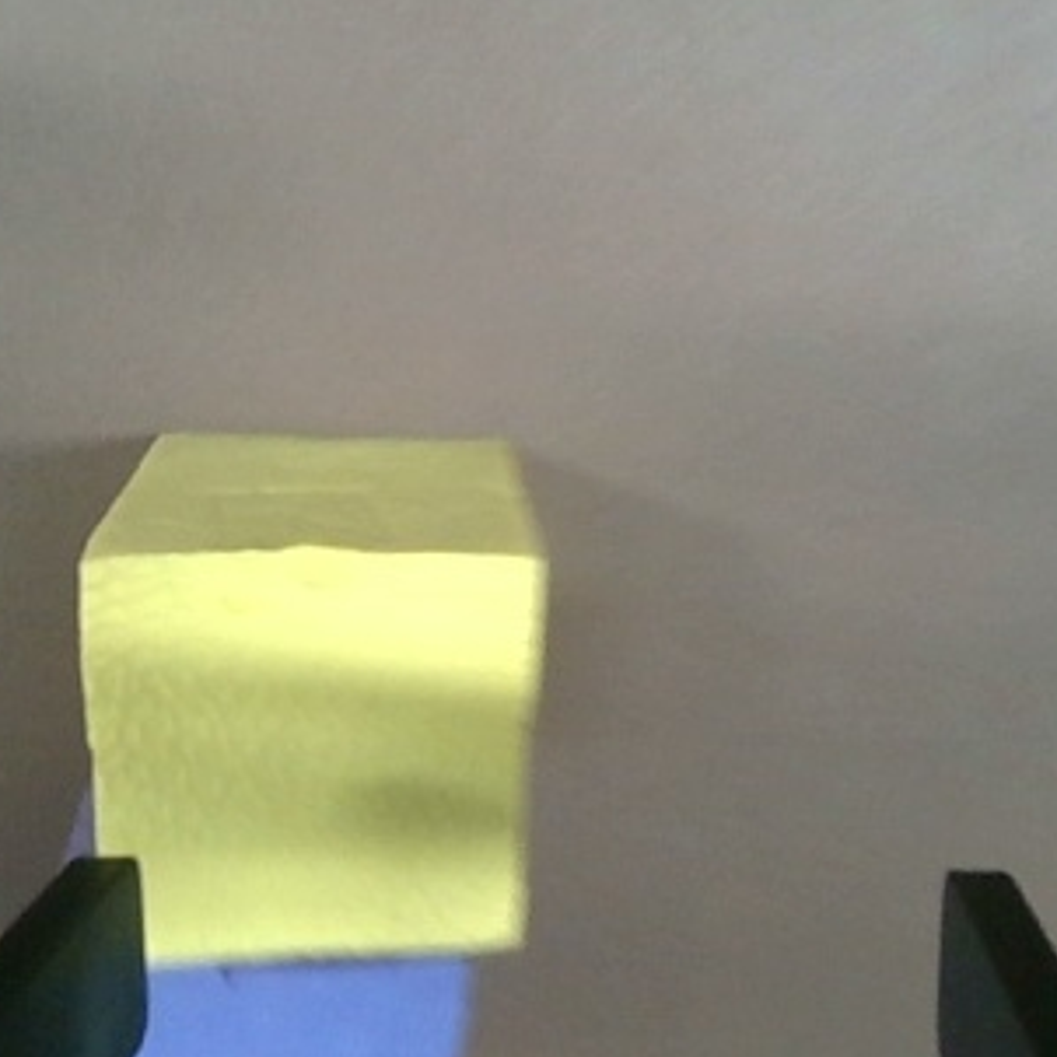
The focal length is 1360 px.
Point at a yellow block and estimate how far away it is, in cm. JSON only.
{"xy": [313, 614], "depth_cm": 17.6}
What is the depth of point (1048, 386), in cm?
25.2
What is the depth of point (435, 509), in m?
0.199
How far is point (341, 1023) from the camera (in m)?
0.198
